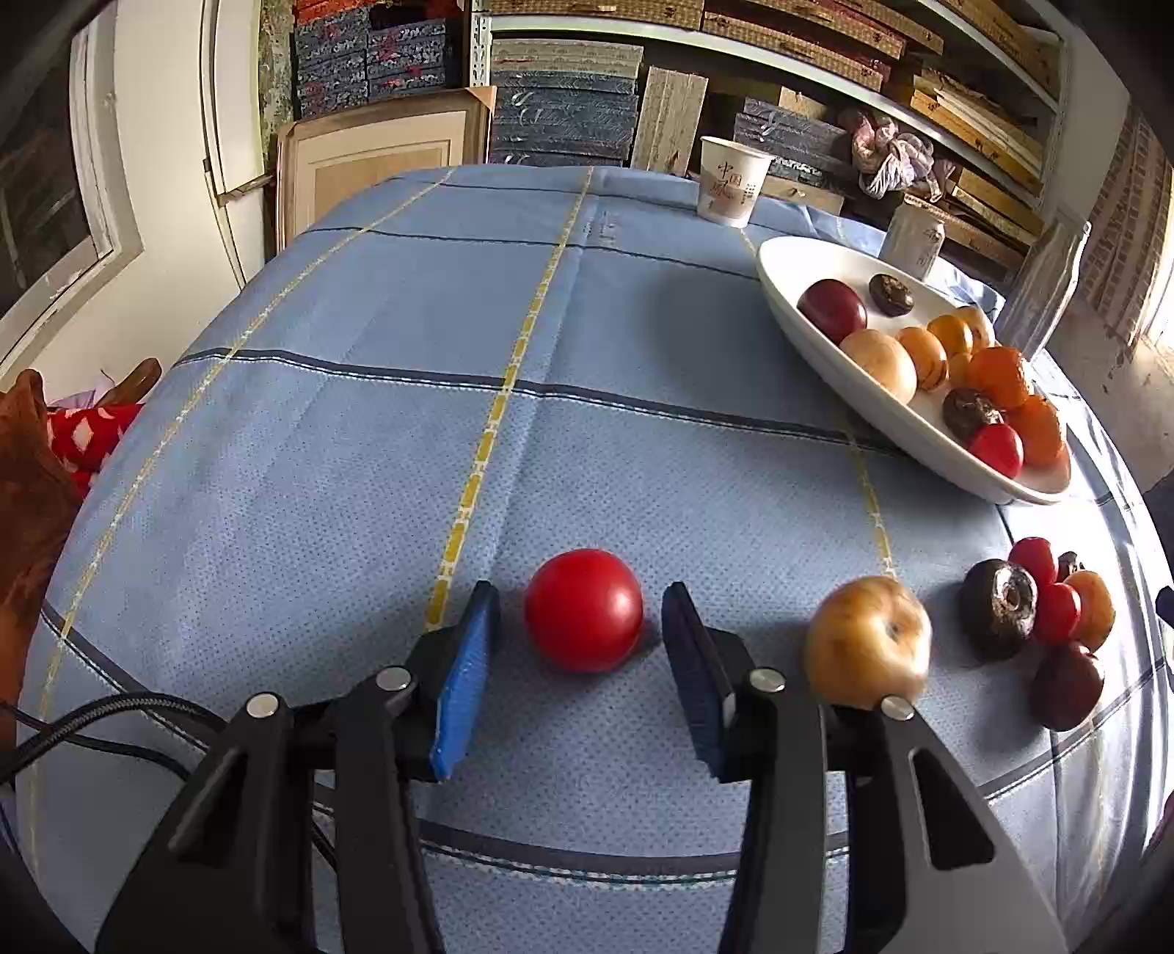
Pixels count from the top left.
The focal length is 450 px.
Operator: Planning a pinch grasp: is the red tomato at (585, 604) narrower than the 2cm finger gap?
Robot: no
Operator: Is the tan fruit at (866, 650) farther from the camera than the paper cup, or is it the other way around?
Robot: the paper cup
Operator: How far away does the red tomato at (585, 604) sit from the point where this was shot?
Robot: 10.6cm
